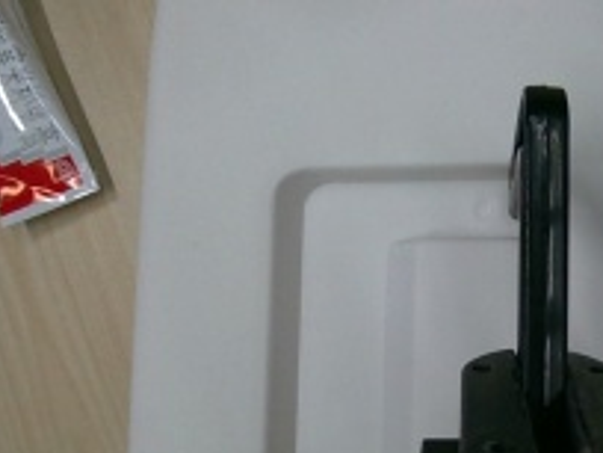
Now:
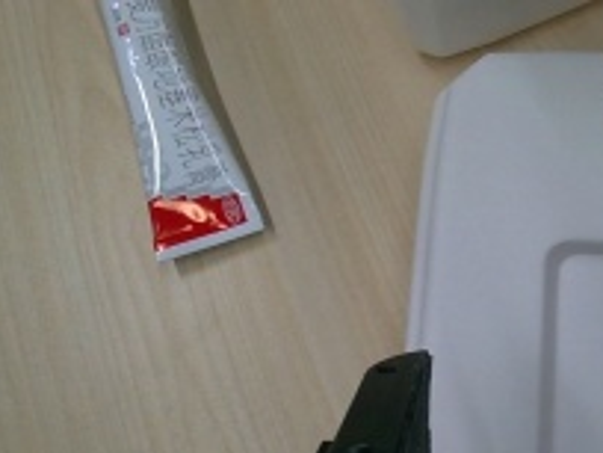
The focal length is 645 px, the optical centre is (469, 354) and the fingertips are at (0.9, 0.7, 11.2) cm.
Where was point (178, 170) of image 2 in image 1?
[10, 134]
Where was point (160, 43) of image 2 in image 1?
out of view
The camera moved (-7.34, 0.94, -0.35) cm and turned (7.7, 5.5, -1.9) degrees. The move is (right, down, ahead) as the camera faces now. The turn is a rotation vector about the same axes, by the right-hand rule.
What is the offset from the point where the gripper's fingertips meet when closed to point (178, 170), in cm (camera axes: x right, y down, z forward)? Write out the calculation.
In image 1: (10, 134)
Lens distortion: small
Without the rotation = (10, 134) rotated by (-7.7, -5.5, 1.9) degrees = (-63, 198)
Parallax in x = -63 − 178 = -241 px
Pixels from centre = -63 − 469 = -532 px
Depth = (focal length × move right − pixels from centre × move ahead) / parallax = (645 × (-7.34) − (-532) × (-0.35)) / (-241) = (-4734.3 − 186.2) / (-241) = -4920.5 / (-241) = 20.4 cm
Right of the camera = (x − centre x) × depth / focal length = (178 − 469) × 20.4 / 645 = -9.2 cm
Down from the camera = (y − centre y) × depth / focal length = (170 − 354) × 20.4 / 645 = -5.8 cm
Offset = (right, down, depth) − fingertips = (-9.2, -5.8, 20.4) − (0.9, 0.7, 11.2) = (-10.1, -6.5, 9.2) cm
Between the fingers? no
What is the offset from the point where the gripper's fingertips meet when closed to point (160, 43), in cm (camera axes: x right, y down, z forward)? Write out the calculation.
In image 1: out of view, so can't triangulate
Estimated depth ≈ 20.5 cm
Right of the camera = (x − centre x) × depth / focal length = (160 − 469) × 20.5 / 645 = -9.8 cm
Down from the camera = (y − centre y) × depth / focal length = (43 − 354) × 20.5 / 645 = -9.9 cm
Offset = (right, down, depth) − fingertips = (-9.8, -9.9, 20.5) − (0.9, 0.7, 11.2) = (-10.7, -10.6, 9.3) cm
Between the fingers? no
